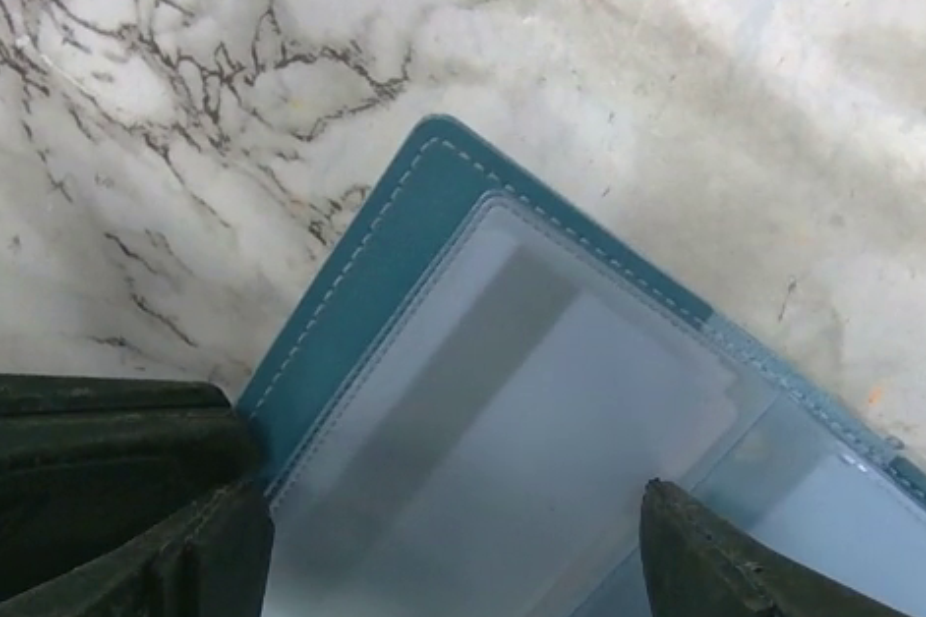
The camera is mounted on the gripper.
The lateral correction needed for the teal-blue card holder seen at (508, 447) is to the right.
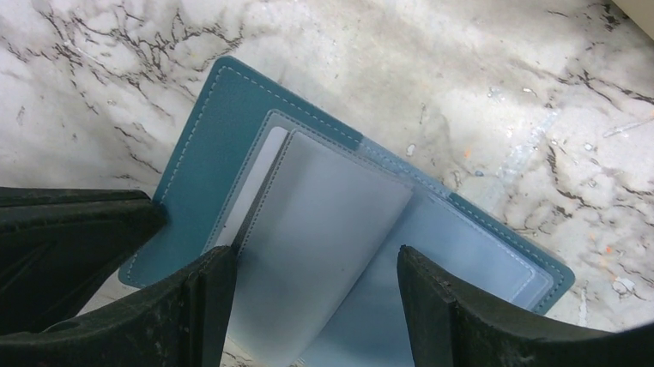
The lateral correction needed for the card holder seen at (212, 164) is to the left.
